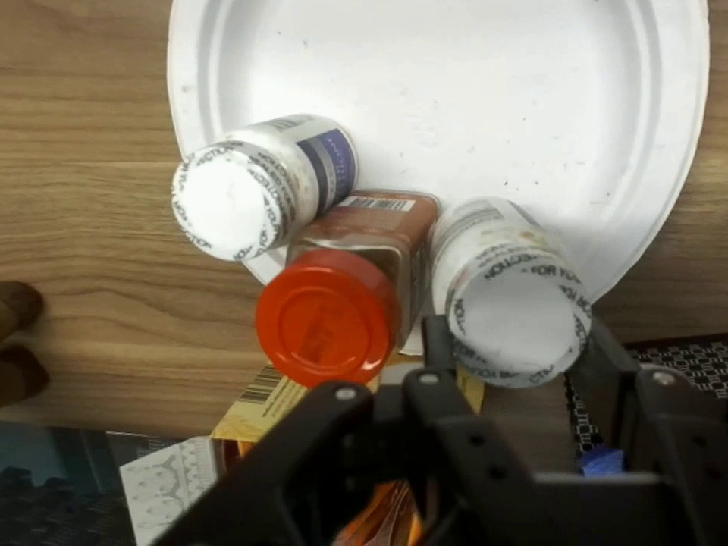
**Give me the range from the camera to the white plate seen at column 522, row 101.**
Somewhere near 23 cm.

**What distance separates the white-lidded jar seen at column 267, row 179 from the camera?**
About 18 cm.

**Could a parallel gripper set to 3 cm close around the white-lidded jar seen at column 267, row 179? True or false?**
False

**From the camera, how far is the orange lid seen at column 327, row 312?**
That's 17 cm.

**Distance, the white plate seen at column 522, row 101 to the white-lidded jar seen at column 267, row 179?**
Straight line: 12 cm.

